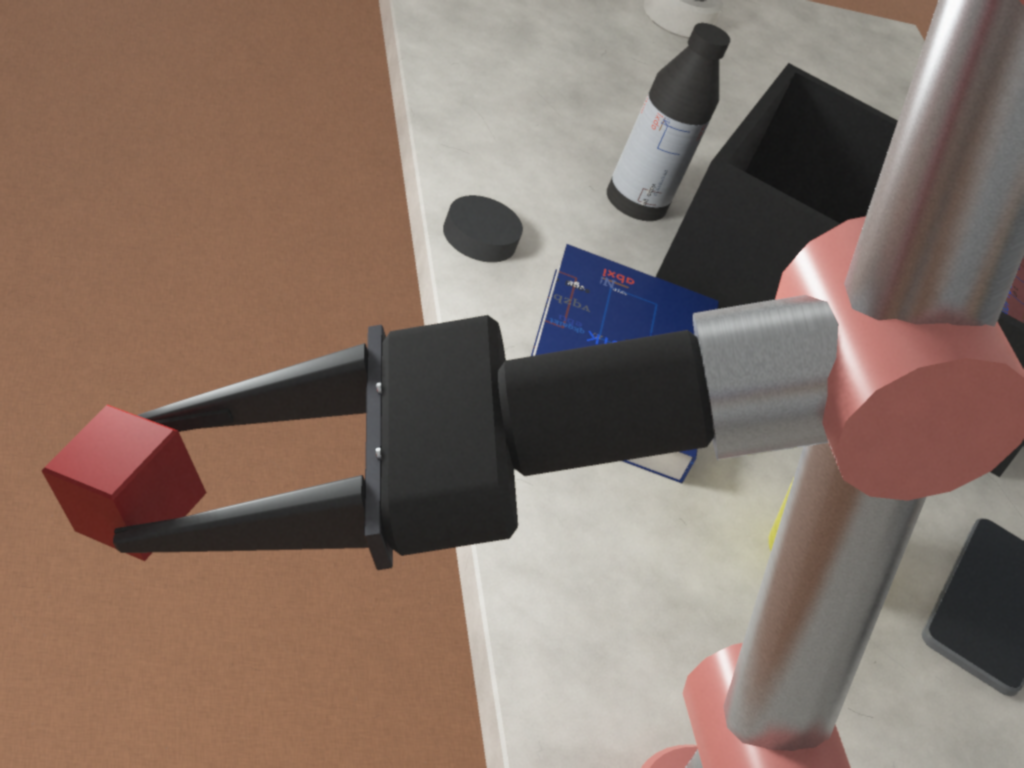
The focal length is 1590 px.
From where this photo was taken, how far away is the bottle located at (x=669, y=127)? No need to be exact. Answer in a sentence.
Answer: The bottle located at (x=669, y=127) sits about 1.2 m away.
Which is the more faraway one, the block located at (x=123, y=476) or the spot at (x=716, y=656)? Tell me briefly.
Answer: Looks like the spot at (x=716, y=656).
From the camera's point of view, is the cap located at (x=482, y=228) more than 3 m away?
Answer: No.
In this photo, does the phone located at (x=983, y=609) lie less than 0.8 m from the point the shot was taken from?
Answer: No.
how far away is the spot at (x=516, y=131) from the camera in this shot
No need to be exact. Answer in a sentence.
Answer: It's 1.3 m away.
